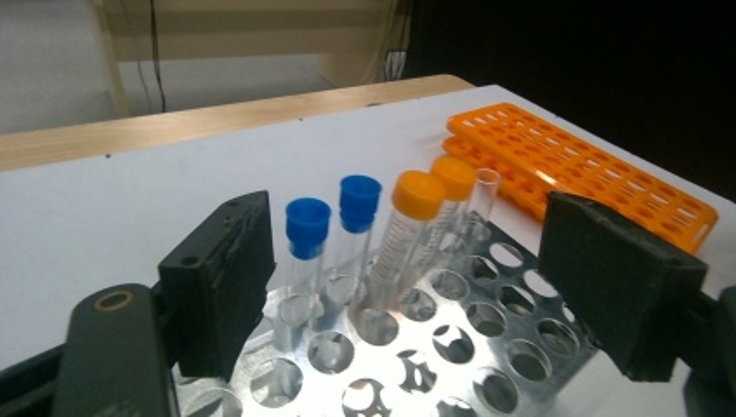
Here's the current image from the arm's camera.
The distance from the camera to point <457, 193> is 16.5 cm.
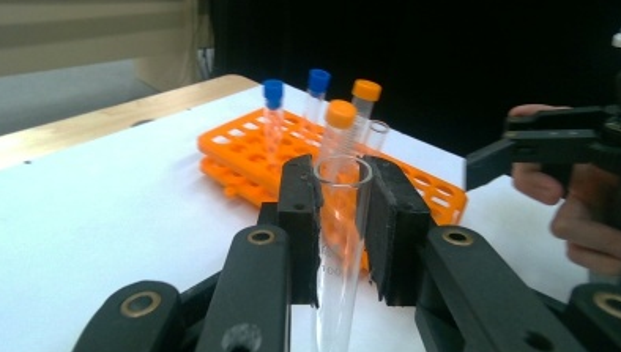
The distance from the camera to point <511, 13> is 86.8 cm.
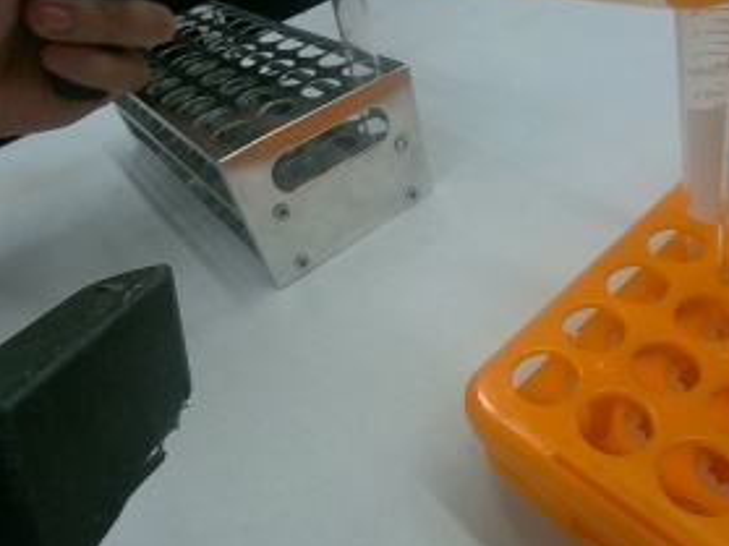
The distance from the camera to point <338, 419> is 22.0 cm.
